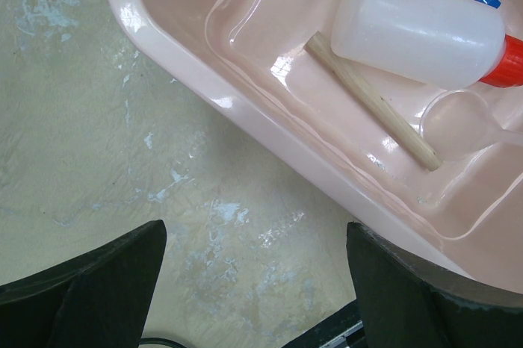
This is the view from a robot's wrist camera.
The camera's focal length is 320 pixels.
Q: How far off is the pink tub seen at x=485, y=214 from the hand's fingertips?
A: Roughly 21.2 cm.
Q: Estimate how far from the lens the white squeeze bottle seen at x=428, y=36 is.
A: 20.8 cm.
Q: Is the wooden stick seen at x=406, y=136 less than 9 cm from the gripper's fingertips?
A: No.
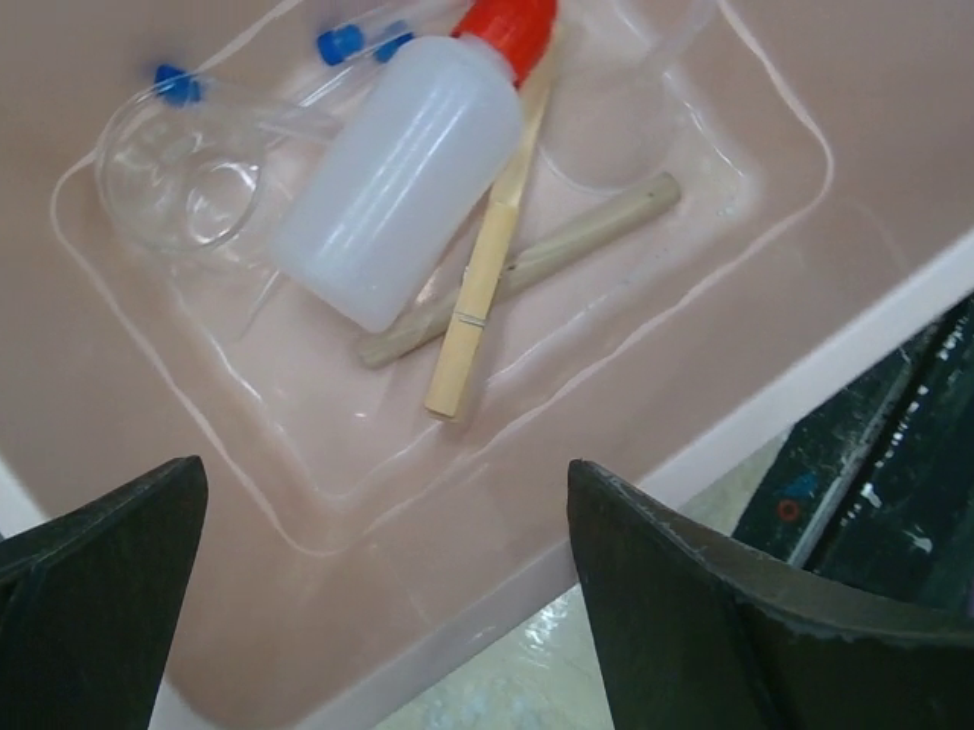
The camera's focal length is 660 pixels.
Q: How far off is the wooden stick seen at x=483, y=272 from the hand's fingertips?
A: Roughly 13.4 cm.
Q: Estimate how far from the lens the white squeeze bottle seen at x=425, y=145 is.
A: 23.6 cm.
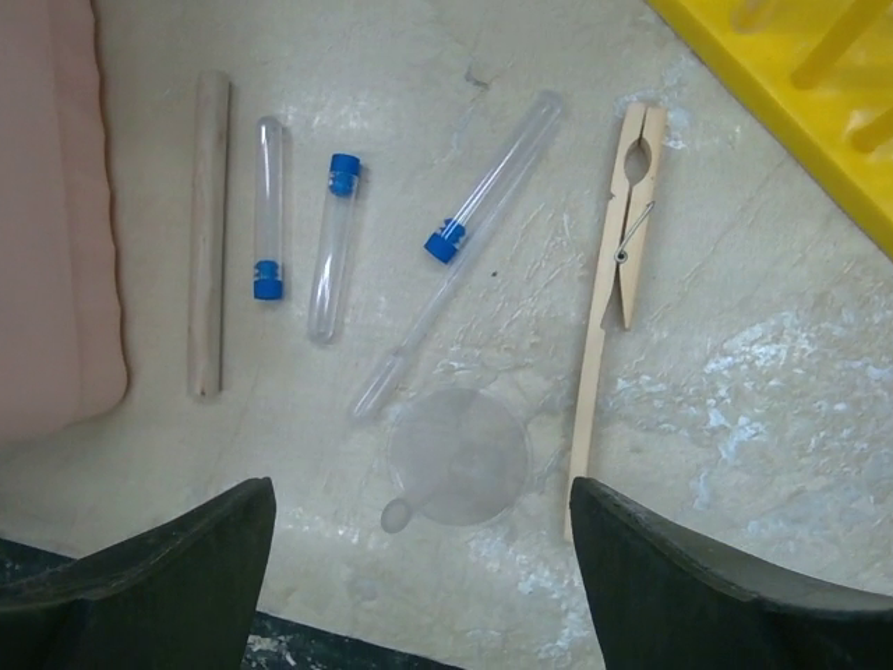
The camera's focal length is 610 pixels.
Q: How far off is the wooden stick seen at x=205, y=307 from the hand's fingertips?
A: Roughly 17.8 cm.
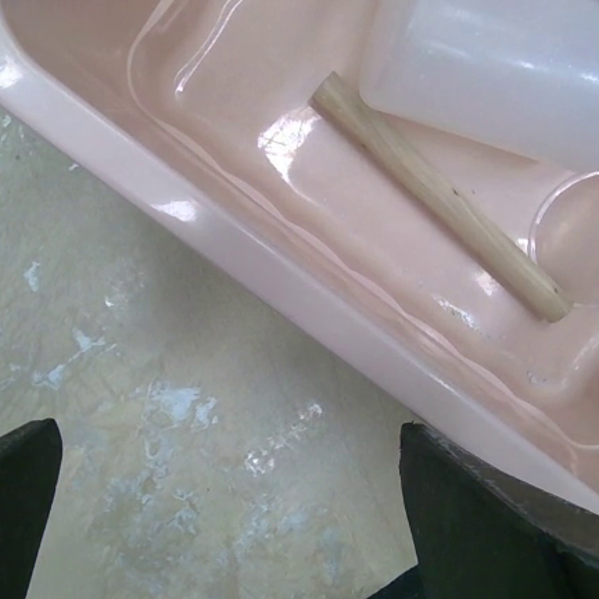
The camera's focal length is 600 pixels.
Q: How far off is the white squeeze bottle seen at x=541, y=76 from the hand's fingertips?
A: Roughly 17.1 cm.
